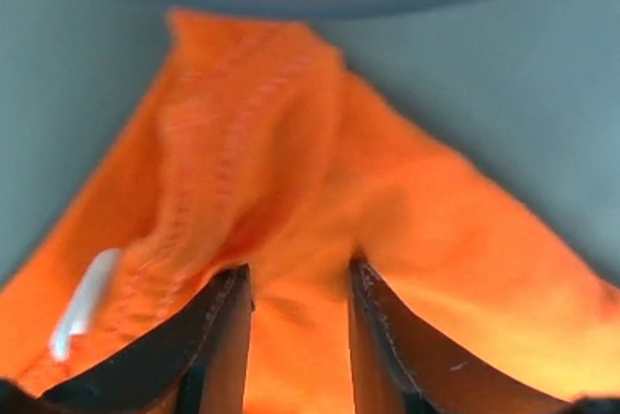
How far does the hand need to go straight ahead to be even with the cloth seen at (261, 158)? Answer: 1.2cm.
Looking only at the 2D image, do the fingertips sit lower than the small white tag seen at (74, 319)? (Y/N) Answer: N.
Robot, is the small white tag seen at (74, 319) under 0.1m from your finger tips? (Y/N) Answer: Y.
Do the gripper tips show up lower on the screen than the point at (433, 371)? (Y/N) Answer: N.
